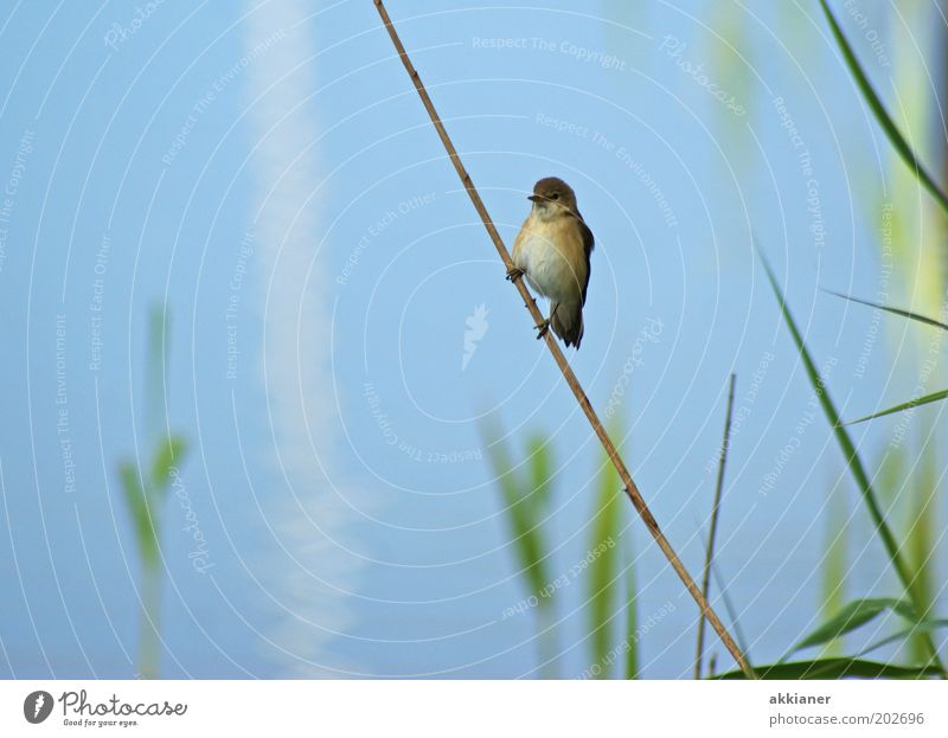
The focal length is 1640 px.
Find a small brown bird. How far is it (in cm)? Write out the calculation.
Position in the image: (556, 257)
Edges: (548, 177), (567, 345)
Apparent size = √((567 − 548)² + (345 − 177)²) = 169 px
Actual size ≈ 11.5 cm
Distance from the camera = focal length × actual size ÷ apparent size = 1640 × 11.5 ÷ 169 = 111.6 cm
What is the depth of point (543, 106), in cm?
104.1
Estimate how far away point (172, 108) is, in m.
1.020
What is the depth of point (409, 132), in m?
1.032
